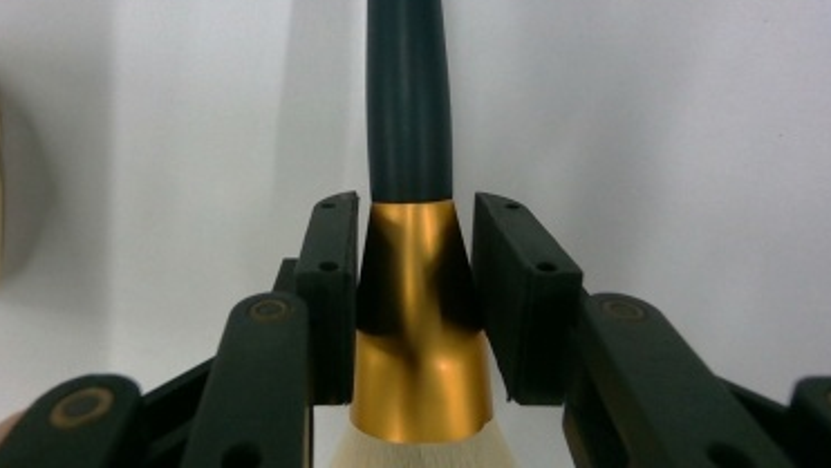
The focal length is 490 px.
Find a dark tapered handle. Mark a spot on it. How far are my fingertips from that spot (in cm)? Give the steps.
Where the fingertips would meet: at (419, 227), depth ~ 11.2 cm
Dark tapered handle: at (406, 77), depth ~ 8.6 cm
Forward = object depth - fingertip depth = 8.6 - 11.2 = -2.6 cm
Right of the fingertips ~ -0.5 cm
Down from the fingertips ~ -2.8 cm
Straight-line distance = sqrt(forward**2 + right**2 + down**2) = sqrt((-2.6)**2 + (-0.5)**2 + (-2.8)**2) = 3.9 cm
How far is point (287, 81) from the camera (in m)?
0.134
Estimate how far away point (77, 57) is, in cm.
13.3
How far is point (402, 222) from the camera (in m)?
0.081
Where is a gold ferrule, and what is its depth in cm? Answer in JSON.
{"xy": [419, 388], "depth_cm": 7.7}
